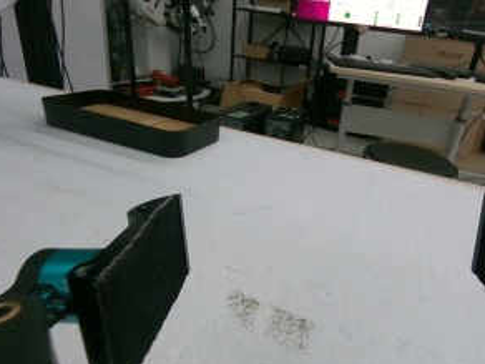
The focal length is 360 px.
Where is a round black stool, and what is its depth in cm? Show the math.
Pixel: (402, 155)
Edge pixels: (366, 147), (457, 168)
Size in pixels = √((457 − 366)² + (168 − 147)²) = 93 px
Actual size ≈ 30.5 cm
Distance from the camera = focal length × actual size / size in pixels = 360 × 30.5 / 93 = 118.1 cm
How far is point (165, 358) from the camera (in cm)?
16.6
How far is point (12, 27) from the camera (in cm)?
131.6
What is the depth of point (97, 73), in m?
2.22
